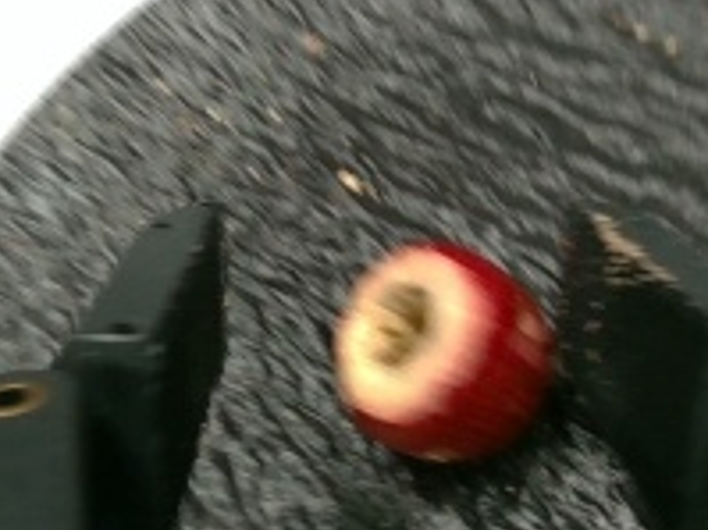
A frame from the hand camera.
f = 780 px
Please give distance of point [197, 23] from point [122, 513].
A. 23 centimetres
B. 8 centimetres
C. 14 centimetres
C.
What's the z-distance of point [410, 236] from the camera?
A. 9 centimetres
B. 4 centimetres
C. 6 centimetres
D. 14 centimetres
D.
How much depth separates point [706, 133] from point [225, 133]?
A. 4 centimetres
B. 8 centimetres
A.
